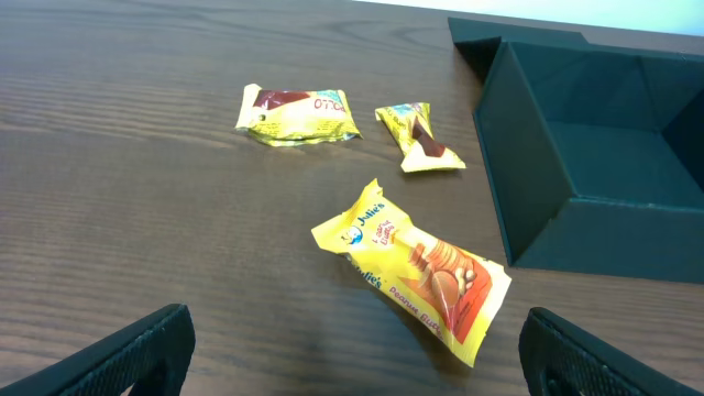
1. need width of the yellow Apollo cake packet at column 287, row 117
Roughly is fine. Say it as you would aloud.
five centimetres
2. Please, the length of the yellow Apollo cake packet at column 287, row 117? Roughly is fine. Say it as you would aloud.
ten centimetres
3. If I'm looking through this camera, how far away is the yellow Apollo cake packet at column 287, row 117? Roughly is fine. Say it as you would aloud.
thirty centimetres
